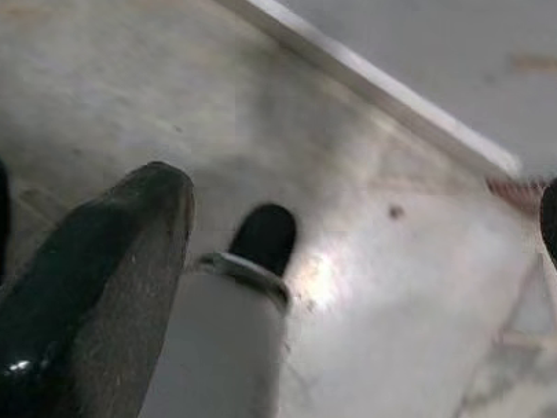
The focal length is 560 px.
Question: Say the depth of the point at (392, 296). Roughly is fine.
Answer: Somewhere near 646 millimeters.

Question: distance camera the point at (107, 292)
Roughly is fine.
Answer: 67 millimeters, roughly.

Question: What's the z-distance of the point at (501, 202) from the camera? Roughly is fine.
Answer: Looks like 630 millimeters.

